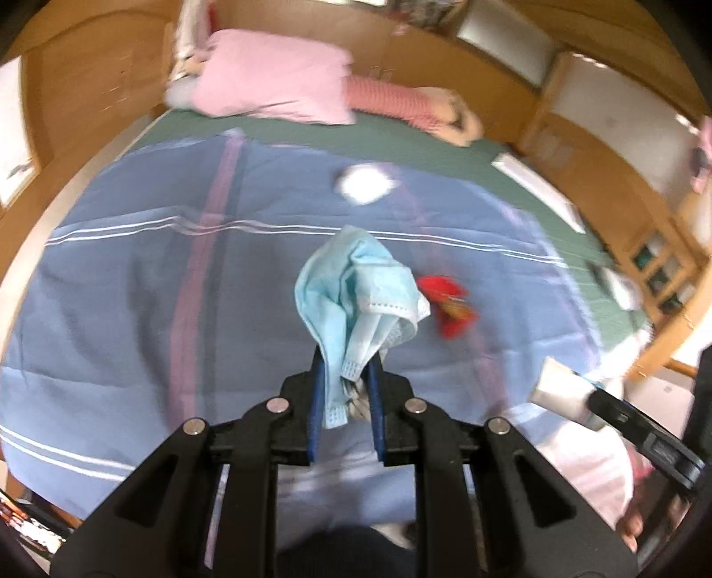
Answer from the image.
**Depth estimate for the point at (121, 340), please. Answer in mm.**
210mm

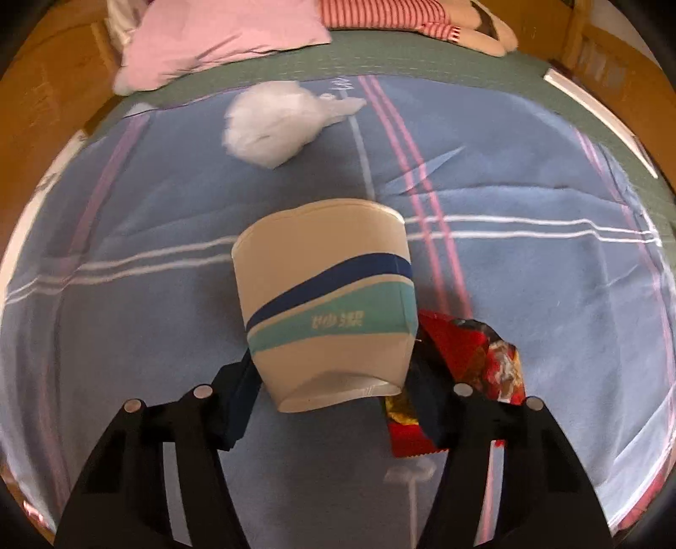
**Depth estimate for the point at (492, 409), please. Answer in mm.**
66mm

